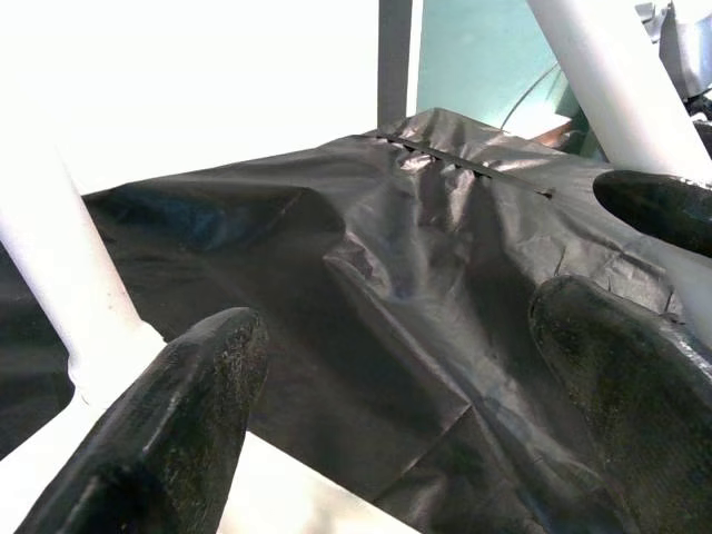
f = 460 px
Compare the depth of pixel (127, 166) and pixel (566, 19). Which is farther? Reply in plain English. Pixel (127, 166) is deeper.
camera to pixel (260, 352) distance pls
Reply in plain English. Maybe 9.4 centimeters.
From pixel (566, 19), how far is pixel (215, 121)? Reply in plain English. They're about 50.6 centimeters apart.
